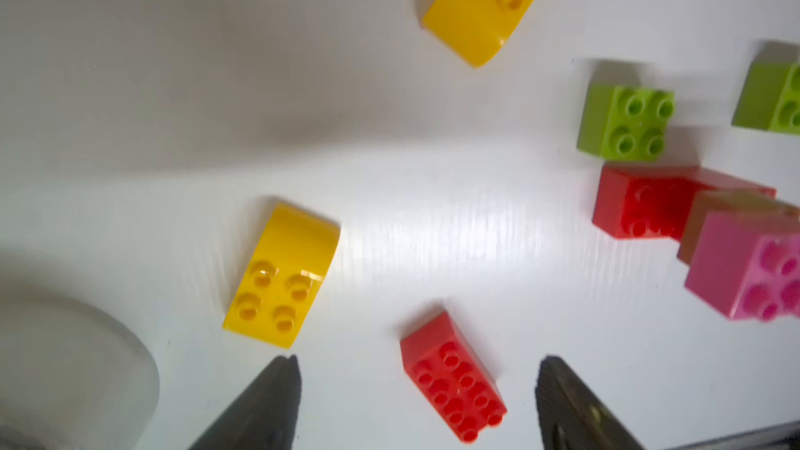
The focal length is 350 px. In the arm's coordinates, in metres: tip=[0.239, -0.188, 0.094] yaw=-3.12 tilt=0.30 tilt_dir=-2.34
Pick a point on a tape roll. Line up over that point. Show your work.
Tape roll: at (41, 376)
Where the gripper would land: (385, 243)
Offset right in the image ≈ -0.132 m
Offset up in the image ≈ -0.023 m
Image right, in the arm's axes = (cos(yaw), sin(yaw)) = (cos(-3.12), sin(-3.12)) = (-1.000, -0.022)
Image up, in the arm's axes = (-sin(yaw), cos(yaw)) = (0.022, -1.000)
Move = offset right × image right + offset up × image up = -0.132 × (-1.000, -0.022) + (-0.023) × (0.022, -1.000) = (0.131, 0.026) m
Goal = tip + move = (0.239, -0.188) + (0.131, 0.026) = (0.370, -0.162) m
Distance to move = √(0.131² + 0.026²) = 0.134 m
Lined up before the move (within 0.02 m)? 0.134 ≥ 0.02, so no
